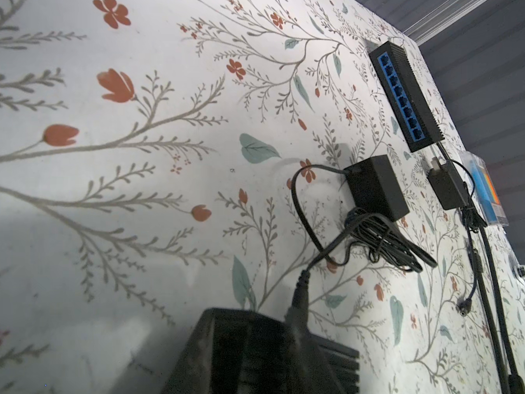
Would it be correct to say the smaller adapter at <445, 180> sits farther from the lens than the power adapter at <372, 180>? Yes.
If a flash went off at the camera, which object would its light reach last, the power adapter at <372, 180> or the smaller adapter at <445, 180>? The smaller adapter.
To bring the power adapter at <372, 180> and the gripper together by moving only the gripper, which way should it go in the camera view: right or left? Right.
